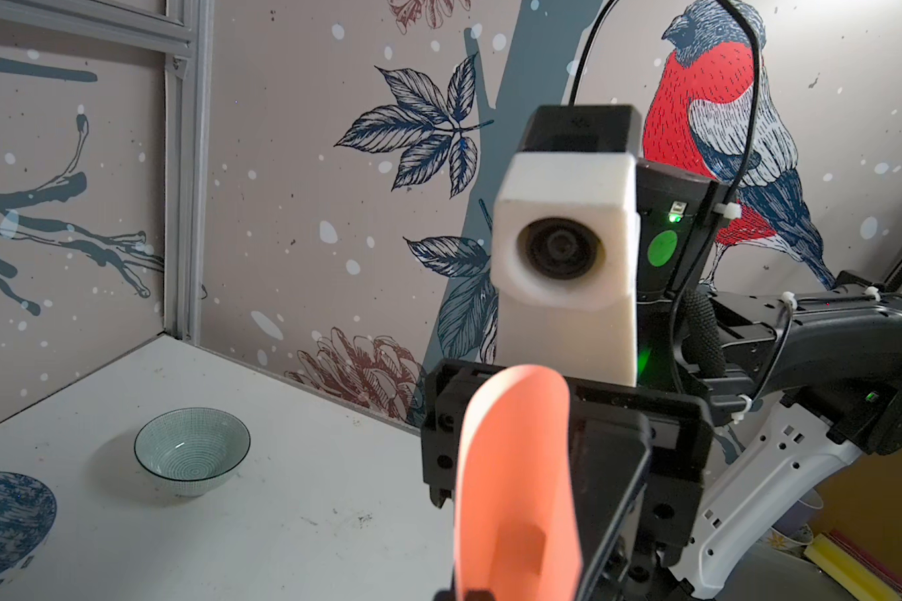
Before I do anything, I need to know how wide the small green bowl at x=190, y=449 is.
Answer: 10.3 centimetres.
